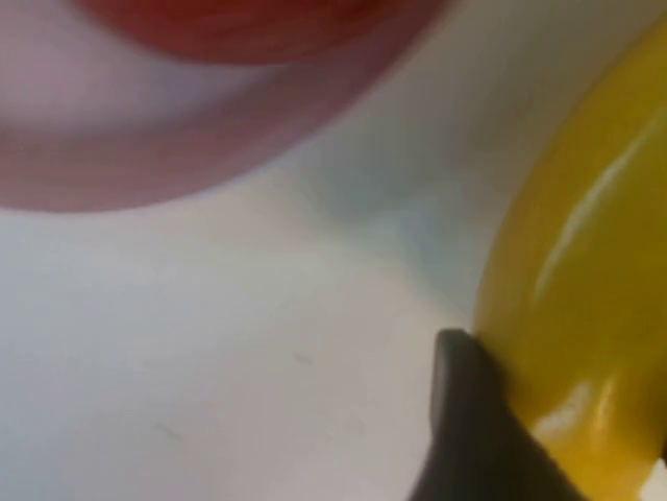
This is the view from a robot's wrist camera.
Please report the distance between the lens and the spot at pixel (42, 313). Answer in a sentence.
The depth is 0.174m.
what depth is the spot at pixel (439, 443) at
Answer in a sentence.
The spot at pixel (439, 443) sits about 0.078m away.
What's the z-distance of the spot at pixel (625, 182) from the camera? Answer in a sentence.
The camera is 0.101m from the spot at pixel (625, 182).
How far away from the viewer does the spot at pixel (574, 378) sit? Answer in a sentence.
It's about 0.112m away.
